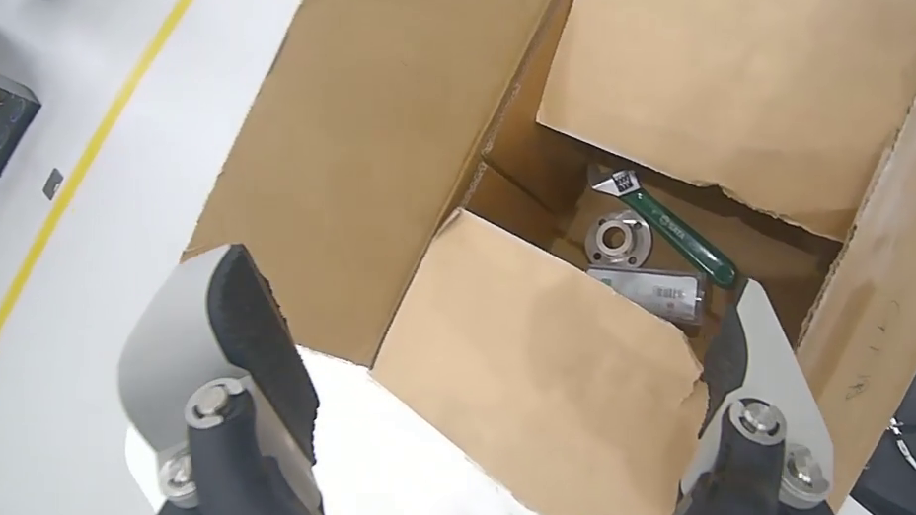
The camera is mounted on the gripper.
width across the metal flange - 5.5 centimetres
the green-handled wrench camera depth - 35.8 centimetres
